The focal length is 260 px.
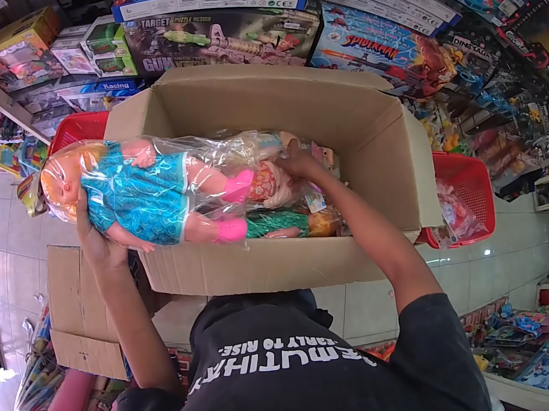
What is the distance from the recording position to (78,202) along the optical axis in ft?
0.92

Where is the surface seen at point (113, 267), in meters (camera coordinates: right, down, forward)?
(-0.219, 0.087, 0.302)

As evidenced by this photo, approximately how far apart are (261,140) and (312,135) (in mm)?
169

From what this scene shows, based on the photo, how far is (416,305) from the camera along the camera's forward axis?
0.826 feet

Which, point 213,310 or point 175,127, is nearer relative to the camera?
point 213,310

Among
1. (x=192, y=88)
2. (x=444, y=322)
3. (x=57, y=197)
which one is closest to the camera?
(x=444, y=322)

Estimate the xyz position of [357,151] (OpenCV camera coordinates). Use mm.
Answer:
(232, -149, 690)

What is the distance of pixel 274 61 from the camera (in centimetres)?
58.9

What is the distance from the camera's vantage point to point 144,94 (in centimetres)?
40.8

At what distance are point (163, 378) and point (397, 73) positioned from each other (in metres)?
0.86

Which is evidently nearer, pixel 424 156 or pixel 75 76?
pixel 424 156

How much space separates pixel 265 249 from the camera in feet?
1.33

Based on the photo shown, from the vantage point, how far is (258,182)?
551mm

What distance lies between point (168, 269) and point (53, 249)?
490 mm

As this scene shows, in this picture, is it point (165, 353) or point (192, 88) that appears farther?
point (192, 88)

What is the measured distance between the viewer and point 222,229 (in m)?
0.34

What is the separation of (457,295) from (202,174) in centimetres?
220.8

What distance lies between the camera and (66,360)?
19.88 inches

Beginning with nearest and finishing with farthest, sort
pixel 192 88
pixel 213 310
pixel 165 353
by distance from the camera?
pixel 165 353
pixel 192 88
pixel 213 310

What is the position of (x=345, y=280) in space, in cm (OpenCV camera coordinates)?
(14.2, 14.9, 49.4)

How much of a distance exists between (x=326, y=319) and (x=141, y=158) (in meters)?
0.42

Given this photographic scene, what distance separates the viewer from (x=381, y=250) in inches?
14.23

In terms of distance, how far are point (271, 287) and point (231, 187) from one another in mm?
229
